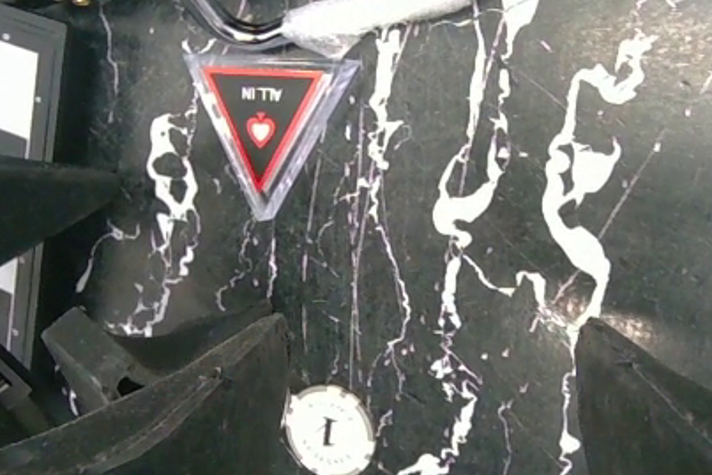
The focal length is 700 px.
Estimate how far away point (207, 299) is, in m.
0.295
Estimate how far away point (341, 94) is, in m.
0.258
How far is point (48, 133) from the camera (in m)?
0.282
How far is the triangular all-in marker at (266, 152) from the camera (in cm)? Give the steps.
Physical size ~ 6.0 cm
Opposite edges: (261, 219), (273, 61)
Size in pixels = sqrt((273 - 261)**2 + (219 - 61)**2) = 158 px
Depth = focal length * physical size / size in pixels = 700 * 6.0 / 158 = 26.6 cm
